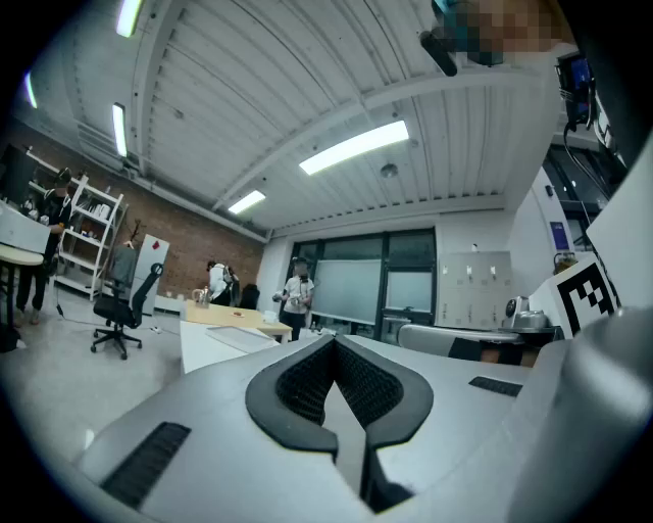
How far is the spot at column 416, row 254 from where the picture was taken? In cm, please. roughly 261.8 cm
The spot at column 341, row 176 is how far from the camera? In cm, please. roughly 216.6 cm
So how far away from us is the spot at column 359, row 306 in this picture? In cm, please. roughly 291.2 cm
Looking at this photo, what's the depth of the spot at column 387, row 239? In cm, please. roughly 293.9 cm
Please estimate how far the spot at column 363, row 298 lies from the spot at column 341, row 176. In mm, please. roughly 2218 mm
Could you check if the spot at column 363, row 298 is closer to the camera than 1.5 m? no
